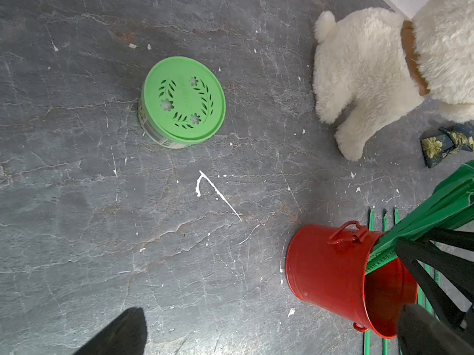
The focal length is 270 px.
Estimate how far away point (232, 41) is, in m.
0.31
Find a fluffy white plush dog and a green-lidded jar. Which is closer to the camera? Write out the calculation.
Fluffy white plush dog: pixel (462, 53), depth ≈ 26.4 cm
Green-lidded jar: pixel (182, 104), depth ≈ 21.7 cm
Depths: 21.7 < 26.4
Closer to the camera: green-lidded jar
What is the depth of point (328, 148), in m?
0.38
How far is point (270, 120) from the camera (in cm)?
32.7
